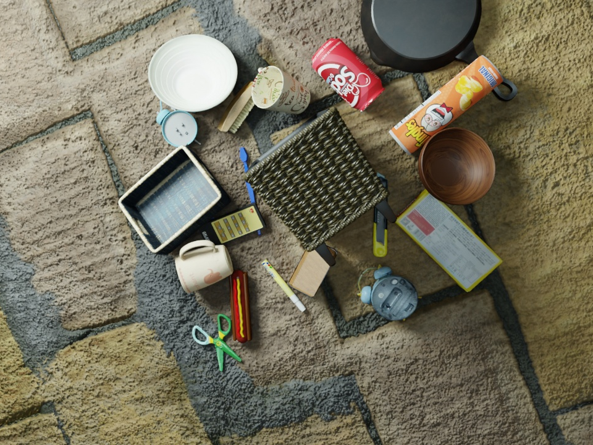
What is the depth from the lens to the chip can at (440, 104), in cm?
107.2
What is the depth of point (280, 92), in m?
1.078
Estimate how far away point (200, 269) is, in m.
1.121
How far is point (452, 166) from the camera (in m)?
1.054
